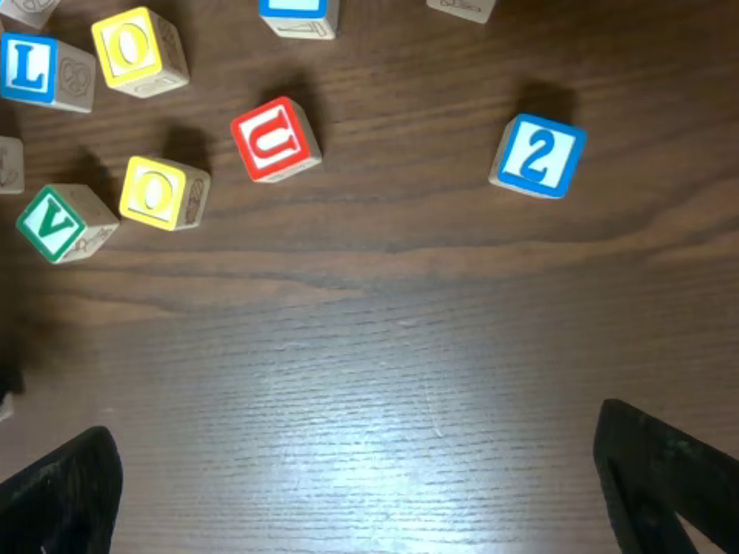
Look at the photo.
depth to point column 339, row 159 ... 9.9 in.
point column 270, row 83 camera distance ... 9.8 in.
range to point column 527, row 305 ... 10.1 in.
3D distance between point column 127, row 410 and point column 347, row 503 ... 5.5 in.
point column 705, row 465 camera range ... 2.8 in.
d(point column 83, row 111, point column 339, row 159) ... 5.5 in.
point column 347, row 503 depth from viewpoint ... 11.2 in.
